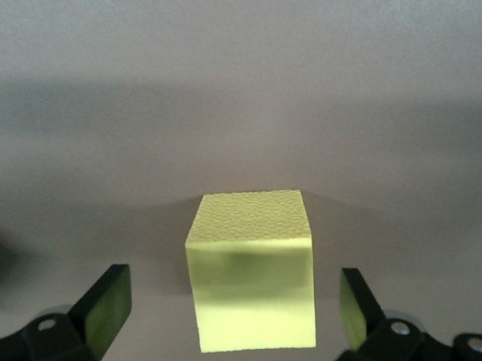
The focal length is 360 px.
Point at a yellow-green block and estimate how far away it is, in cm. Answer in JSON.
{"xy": [253, 268], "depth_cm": 16.5}
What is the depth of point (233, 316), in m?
0.172
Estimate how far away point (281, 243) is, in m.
0.162
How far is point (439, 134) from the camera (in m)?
0.204
